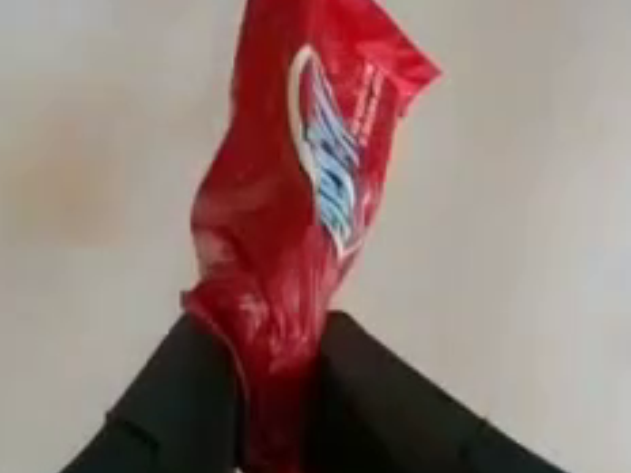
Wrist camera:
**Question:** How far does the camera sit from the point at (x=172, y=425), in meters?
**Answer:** Roughly 0.074 meters.

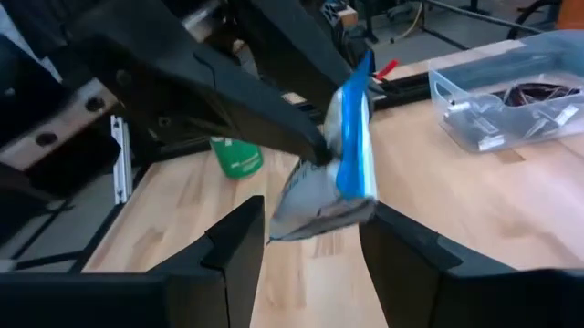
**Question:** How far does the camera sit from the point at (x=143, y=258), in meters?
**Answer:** Roughly 0.350 meters.

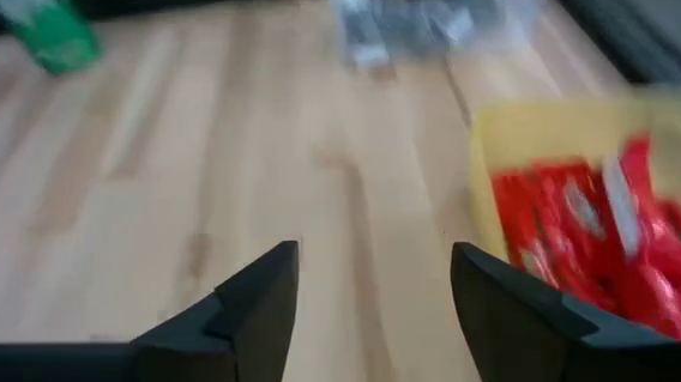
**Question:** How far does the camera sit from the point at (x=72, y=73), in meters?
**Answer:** Roughly 0.436 meters.

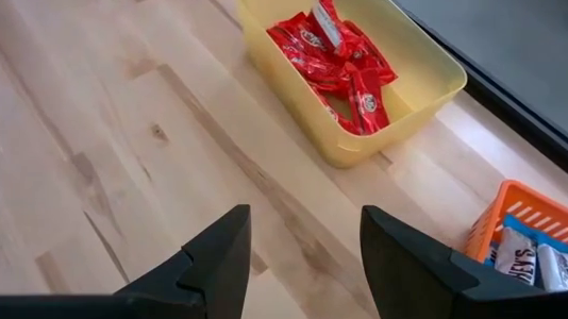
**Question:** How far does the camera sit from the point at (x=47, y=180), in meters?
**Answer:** Roughly 0.277 meters.

